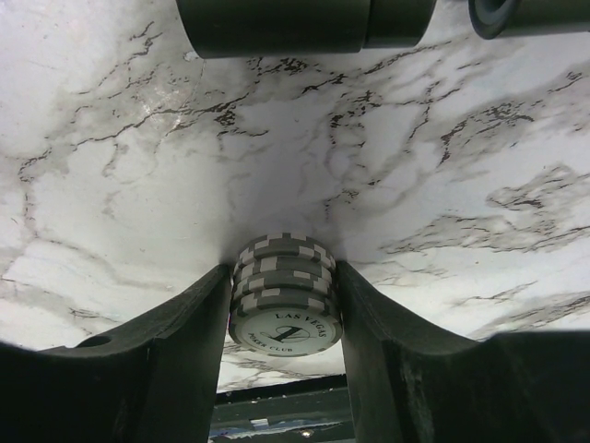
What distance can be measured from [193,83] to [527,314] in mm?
183

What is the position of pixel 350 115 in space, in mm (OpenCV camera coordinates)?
(15, -29, 99)

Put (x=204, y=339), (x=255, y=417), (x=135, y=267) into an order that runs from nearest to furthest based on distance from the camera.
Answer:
(x=204, y=339) → (x=135, y=267) → (x=255, y=417)

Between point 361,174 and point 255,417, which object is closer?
point 361,174

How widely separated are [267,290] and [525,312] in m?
0.136

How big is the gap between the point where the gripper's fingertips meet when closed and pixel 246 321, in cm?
3.2

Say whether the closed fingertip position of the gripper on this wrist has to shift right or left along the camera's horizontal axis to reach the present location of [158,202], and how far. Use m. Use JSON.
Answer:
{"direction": "left", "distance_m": 0.041}

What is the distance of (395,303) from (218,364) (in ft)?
0.217

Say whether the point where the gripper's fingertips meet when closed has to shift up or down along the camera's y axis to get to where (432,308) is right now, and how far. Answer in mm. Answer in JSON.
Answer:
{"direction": "down", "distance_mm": 21}

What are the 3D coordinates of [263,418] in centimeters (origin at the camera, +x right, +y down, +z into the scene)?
(-2.9, 16.7, 30.8)

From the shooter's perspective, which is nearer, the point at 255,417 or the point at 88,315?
the point at 88,315

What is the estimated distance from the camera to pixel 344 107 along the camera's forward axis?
9.7 centimetres

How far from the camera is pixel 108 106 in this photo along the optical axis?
0.317ft

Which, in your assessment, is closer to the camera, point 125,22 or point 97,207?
point 125,22

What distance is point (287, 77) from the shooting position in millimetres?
91

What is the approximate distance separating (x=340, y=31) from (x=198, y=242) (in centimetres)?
9.9

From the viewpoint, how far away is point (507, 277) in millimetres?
154

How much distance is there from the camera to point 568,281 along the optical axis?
6.15 inches

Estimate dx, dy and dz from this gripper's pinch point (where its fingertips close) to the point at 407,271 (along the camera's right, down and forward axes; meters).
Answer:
(0.052, 0.001, 0.002)

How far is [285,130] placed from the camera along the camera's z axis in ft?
0.335

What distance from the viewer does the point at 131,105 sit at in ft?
0.316

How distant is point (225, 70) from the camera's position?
0.090 meters

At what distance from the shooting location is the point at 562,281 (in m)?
0.157

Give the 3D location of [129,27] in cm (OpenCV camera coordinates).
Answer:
(-3.9, -4.5, 8.2)

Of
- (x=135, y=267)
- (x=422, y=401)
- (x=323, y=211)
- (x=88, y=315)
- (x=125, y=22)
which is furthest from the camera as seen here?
(x=88, y=315)

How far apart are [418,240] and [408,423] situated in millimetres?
85

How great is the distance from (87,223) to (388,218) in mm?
108
